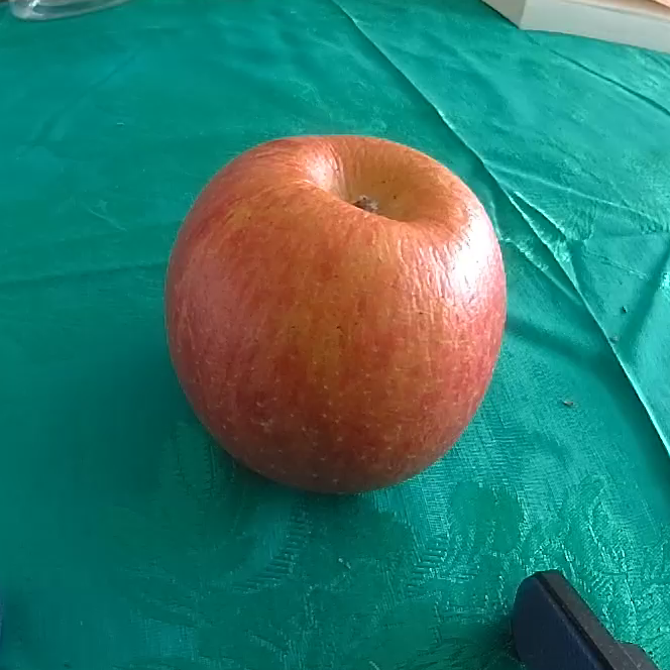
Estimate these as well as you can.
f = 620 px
Does the apple at (336, 313) surpass 1 in in width? -> Yes
Estimate how far from the lens the apple at (336, 313) is. Report lengths in inches. -> About 3.5 in
